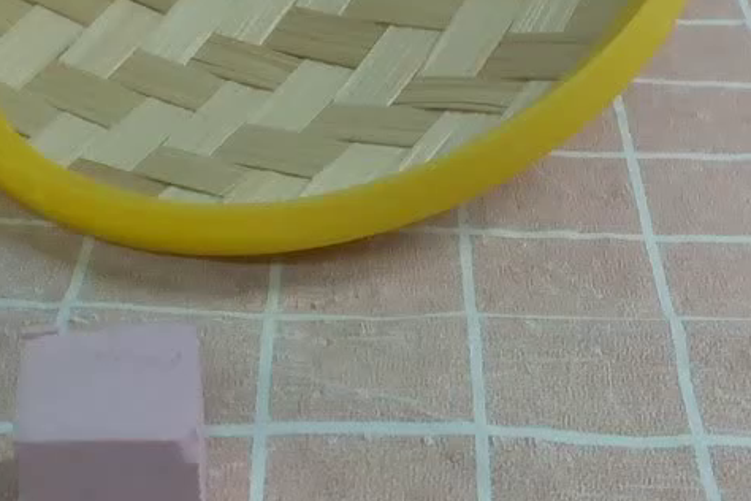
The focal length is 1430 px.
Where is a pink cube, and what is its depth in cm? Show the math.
Location: (108, 443)
Opposite edges: (15, 447), (205, 447)
Apparent size = 205 - 15 = 190 px
Actual size ≈ 3.4 cm
Distance from the camera = focal length · actual size / apparent size = 1430 · 3.4 / 190 = 25.6 cm
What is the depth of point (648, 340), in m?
0.34
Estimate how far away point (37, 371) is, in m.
0.27
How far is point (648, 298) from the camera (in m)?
0.35
